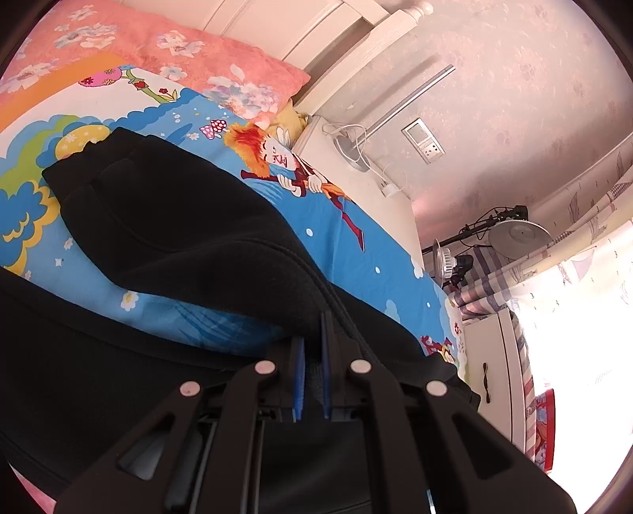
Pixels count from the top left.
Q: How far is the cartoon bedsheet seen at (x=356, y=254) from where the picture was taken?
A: 416 mm.
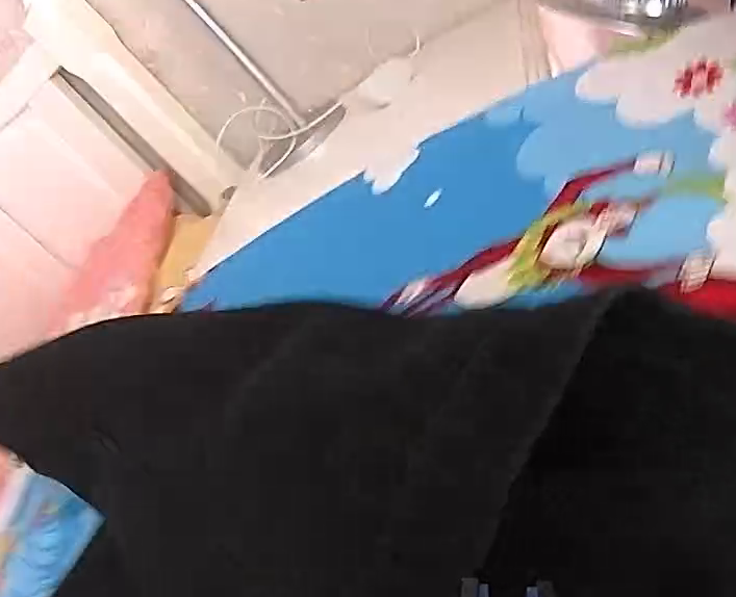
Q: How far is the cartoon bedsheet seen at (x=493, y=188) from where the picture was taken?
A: 424 mm.
